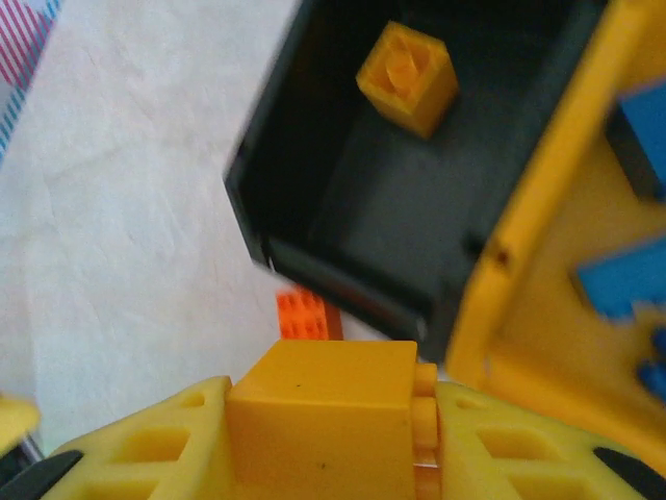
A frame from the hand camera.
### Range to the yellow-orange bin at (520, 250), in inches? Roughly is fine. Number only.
5

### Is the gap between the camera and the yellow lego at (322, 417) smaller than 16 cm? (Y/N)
Y

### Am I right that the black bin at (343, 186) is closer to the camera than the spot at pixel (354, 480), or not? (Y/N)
N

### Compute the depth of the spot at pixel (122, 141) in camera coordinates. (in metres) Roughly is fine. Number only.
0.35

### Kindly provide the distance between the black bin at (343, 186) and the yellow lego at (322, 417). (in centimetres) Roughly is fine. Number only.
19

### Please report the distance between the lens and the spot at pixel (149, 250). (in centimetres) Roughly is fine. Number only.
32

